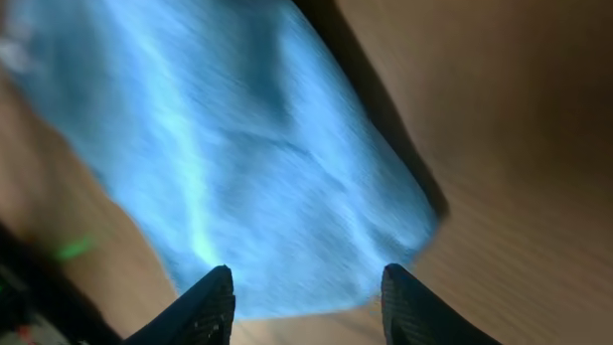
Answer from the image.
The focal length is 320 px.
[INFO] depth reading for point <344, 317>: 18.2 centimeters
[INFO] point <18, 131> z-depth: 26.6 centimeters
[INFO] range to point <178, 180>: 20.1 centimeters
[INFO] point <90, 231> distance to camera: 26.7 centimeters
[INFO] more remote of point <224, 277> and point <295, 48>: Point <295, 48>
